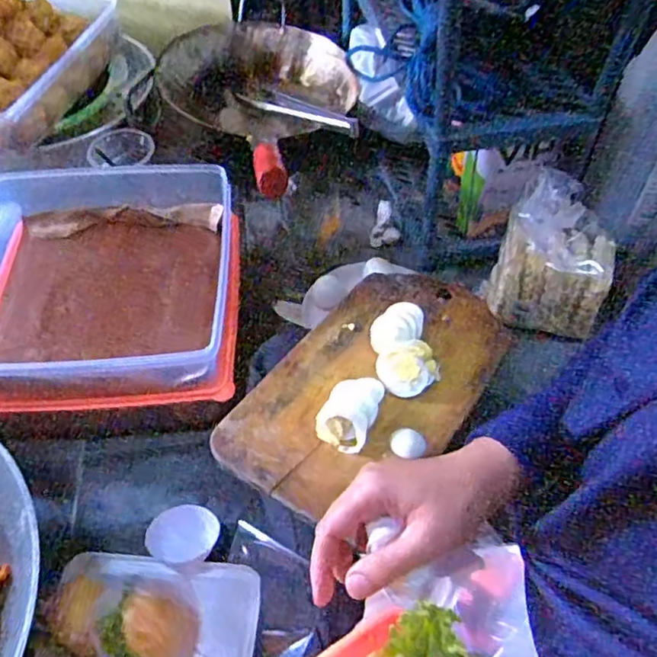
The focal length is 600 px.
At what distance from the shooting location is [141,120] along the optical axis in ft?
2.822

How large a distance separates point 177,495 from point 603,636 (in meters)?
0.418

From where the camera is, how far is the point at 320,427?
518 mm

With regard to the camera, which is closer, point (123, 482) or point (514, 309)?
point (123, 482)

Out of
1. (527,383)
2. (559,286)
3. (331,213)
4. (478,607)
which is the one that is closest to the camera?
(478,607)

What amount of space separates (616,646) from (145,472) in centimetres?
47.3

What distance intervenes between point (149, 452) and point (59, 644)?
0.210 meters

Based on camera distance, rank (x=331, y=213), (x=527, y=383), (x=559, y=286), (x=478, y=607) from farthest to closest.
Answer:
(x=331, y=213) > (x=559, y=286) > (x=527, y=383) > (x=478, y=607)

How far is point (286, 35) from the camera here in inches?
39.41

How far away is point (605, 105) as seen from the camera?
691mm

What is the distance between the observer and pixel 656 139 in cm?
69.2

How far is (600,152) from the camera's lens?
2.329 ft

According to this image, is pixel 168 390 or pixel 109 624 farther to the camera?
pixel 168 390

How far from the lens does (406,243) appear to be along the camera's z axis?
85.2cm

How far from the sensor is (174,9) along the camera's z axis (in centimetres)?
104.8

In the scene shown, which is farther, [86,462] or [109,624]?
[86,462]

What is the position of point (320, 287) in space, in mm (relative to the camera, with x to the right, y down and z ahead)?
(-11, -54, 792)

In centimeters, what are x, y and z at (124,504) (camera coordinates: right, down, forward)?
(-21.7, 18.7, 63.6)

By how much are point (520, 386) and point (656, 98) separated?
1.274ft

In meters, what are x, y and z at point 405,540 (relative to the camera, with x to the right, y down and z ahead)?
(0.046, 0.125, 0.355)

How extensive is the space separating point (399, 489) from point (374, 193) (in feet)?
1.878

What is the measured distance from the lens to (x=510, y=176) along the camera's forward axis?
0.727 m

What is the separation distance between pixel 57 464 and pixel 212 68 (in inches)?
24.00
